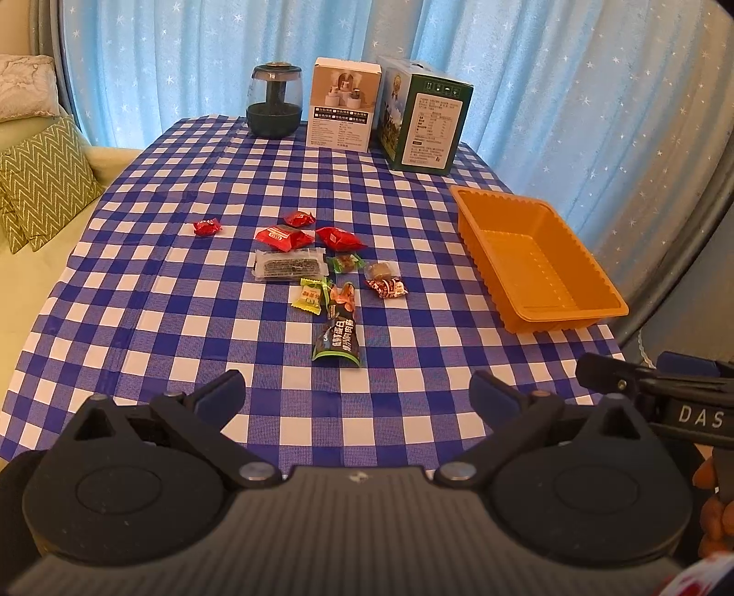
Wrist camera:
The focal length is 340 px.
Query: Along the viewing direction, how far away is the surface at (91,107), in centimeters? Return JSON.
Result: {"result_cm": 93.5}
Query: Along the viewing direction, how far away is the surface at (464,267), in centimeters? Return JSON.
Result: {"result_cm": 47.5}
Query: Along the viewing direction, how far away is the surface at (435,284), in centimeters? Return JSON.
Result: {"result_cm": 44.1}
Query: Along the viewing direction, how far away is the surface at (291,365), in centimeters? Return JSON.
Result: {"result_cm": 32.6}
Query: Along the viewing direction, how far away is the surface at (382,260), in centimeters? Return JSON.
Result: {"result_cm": 45.7}
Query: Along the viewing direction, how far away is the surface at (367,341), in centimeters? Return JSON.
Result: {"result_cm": 36.1}
